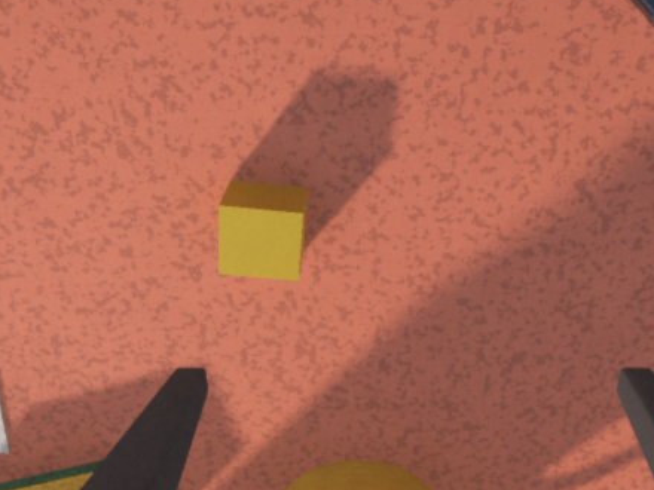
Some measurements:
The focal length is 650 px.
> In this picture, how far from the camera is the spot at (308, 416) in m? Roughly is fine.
The spot at (308, 416) sits about 0.32 m away.
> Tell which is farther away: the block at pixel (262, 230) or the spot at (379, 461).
The spot at (379, 461), by depth.
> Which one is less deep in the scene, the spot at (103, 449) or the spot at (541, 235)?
The spot at (541, 235) is in front.
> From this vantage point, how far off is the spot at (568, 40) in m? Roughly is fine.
The depth is 0.23 m.
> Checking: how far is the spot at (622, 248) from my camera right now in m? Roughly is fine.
The spot at (622, 248) sits about 0.27 m away.
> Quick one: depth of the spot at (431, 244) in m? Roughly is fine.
Its depth is about 0.27 m.
